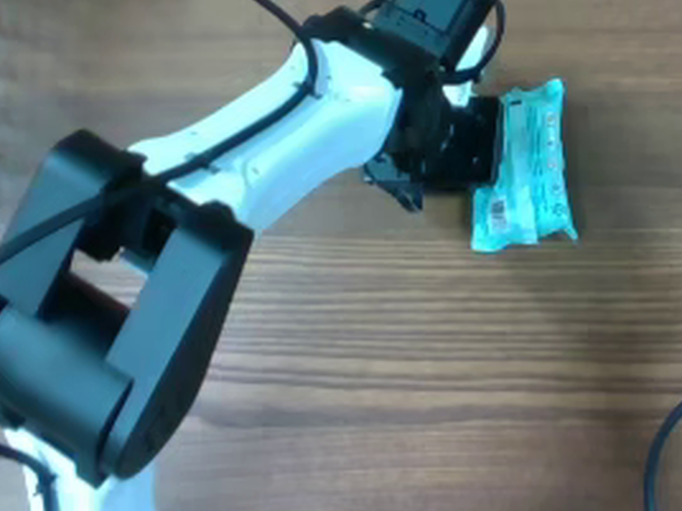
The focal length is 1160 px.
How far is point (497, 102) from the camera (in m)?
0.816
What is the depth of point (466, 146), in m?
0.814
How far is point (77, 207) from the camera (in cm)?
47.7
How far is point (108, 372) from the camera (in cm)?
48.0
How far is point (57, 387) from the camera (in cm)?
48.0
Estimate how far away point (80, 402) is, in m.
0.478
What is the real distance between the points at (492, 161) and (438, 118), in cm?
6.0
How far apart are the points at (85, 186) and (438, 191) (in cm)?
38.5
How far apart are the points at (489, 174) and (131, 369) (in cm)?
37.6
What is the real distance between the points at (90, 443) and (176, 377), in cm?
4.4
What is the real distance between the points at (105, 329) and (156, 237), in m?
0.044
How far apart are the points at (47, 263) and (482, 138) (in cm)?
39.0
